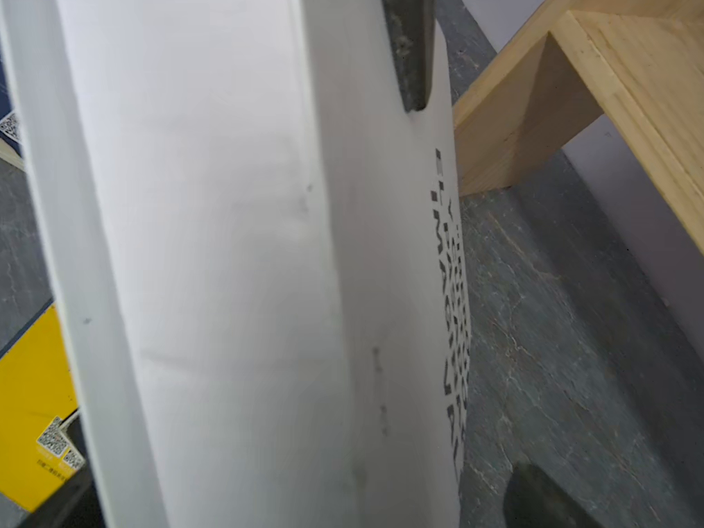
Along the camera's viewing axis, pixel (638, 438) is 47.1 centimeters out.
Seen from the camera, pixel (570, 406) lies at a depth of 44.7 centimeters.
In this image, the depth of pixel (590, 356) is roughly 48.7 centimeters.
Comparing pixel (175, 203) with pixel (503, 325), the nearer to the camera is pixel (175, 203).
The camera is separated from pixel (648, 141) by 25.0 centimeters.
